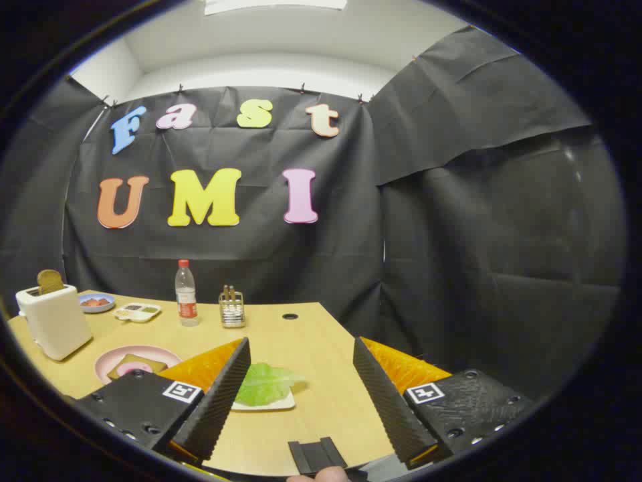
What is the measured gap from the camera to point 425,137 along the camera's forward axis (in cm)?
74.7

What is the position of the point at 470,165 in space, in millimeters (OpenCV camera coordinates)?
(520, -302, 563)

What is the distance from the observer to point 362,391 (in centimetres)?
27.4

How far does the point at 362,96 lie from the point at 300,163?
0.823 m

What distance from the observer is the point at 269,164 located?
1009 millimetres

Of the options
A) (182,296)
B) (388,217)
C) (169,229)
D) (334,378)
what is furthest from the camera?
(388,217)

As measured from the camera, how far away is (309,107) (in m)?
1.065

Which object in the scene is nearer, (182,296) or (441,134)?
(182,296)

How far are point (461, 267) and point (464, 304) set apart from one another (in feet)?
0.492

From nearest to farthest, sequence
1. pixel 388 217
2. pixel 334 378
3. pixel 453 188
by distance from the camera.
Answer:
pixel 334 378
pixel 453 188
pixel 388 217

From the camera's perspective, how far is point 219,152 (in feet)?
3.022

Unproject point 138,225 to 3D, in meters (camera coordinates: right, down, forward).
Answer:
(-0.884, -0.094, 0.763)

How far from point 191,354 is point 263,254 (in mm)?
669

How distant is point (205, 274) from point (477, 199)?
1.147 meters

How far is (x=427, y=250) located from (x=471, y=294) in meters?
0.288

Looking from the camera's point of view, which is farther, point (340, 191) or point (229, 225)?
point (340, 191)

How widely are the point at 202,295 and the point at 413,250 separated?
987 millimetres

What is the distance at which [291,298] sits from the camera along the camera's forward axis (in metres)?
1.029

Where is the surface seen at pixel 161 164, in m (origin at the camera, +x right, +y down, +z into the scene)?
(-0.814, -0.461, 0.810)

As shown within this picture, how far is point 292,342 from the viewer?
19.76 inches

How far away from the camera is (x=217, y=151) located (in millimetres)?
918

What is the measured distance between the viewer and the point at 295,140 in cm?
104.4

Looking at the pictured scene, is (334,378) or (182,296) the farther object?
(182,296)
